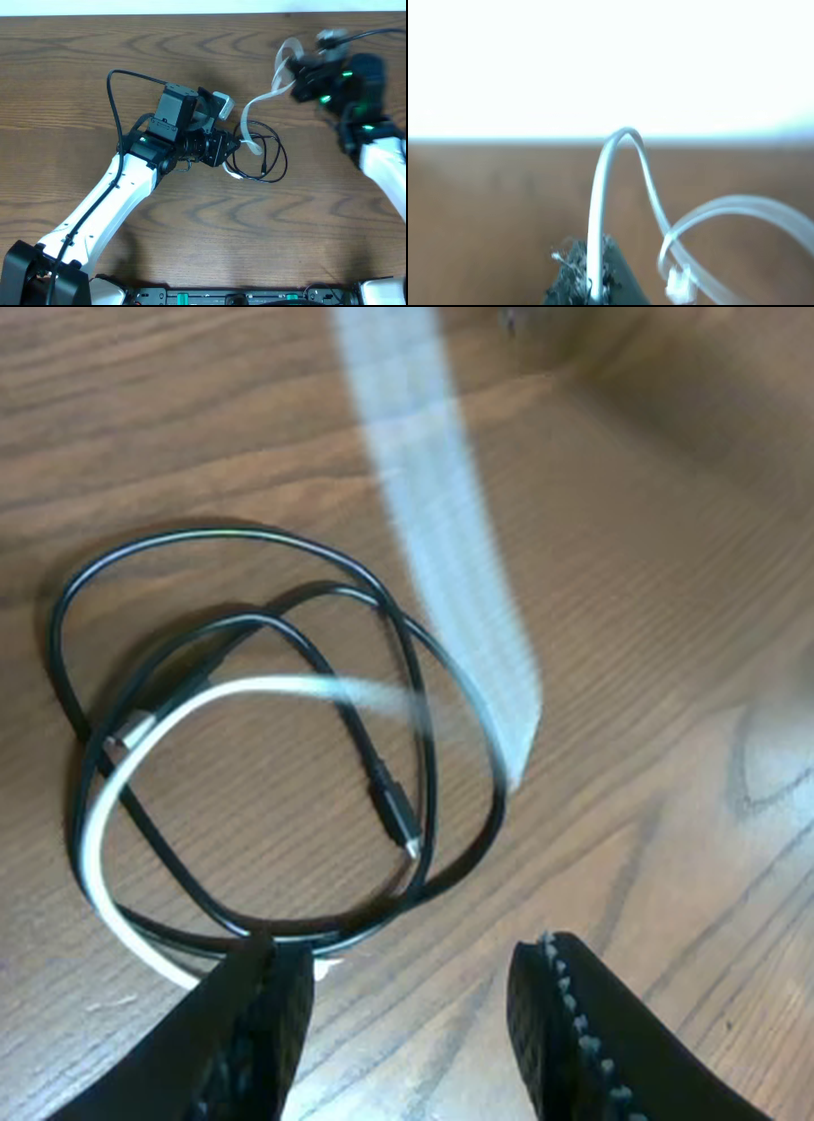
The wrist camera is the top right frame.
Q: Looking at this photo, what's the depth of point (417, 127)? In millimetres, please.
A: It's 727 millimetres away.
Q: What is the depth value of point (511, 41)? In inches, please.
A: Estimated at 17.2 inches.
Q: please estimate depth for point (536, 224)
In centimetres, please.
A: It's roughly 42.7 centimetres from the lens.
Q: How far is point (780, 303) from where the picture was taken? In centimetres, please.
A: 27.7 centimetres or so.
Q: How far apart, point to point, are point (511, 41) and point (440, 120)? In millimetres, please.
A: Somewhere around 337 millimetres.
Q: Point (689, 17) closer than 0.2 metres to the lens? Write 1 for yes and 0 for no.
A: 0
